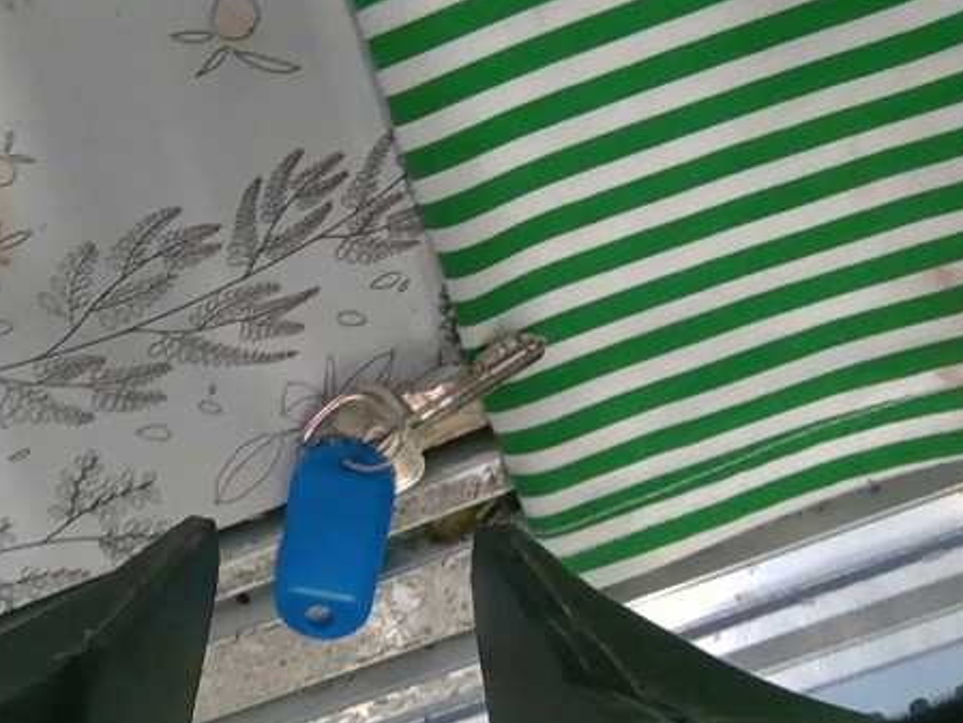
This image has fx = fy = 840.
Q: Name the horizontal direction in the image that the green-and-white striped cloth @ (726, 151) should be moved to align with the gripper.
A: left
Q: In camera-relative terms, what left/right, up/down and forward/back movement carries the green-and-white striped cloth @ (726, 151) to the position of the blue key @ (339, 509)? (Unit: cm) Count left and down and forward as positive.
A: [7, 7, 2]
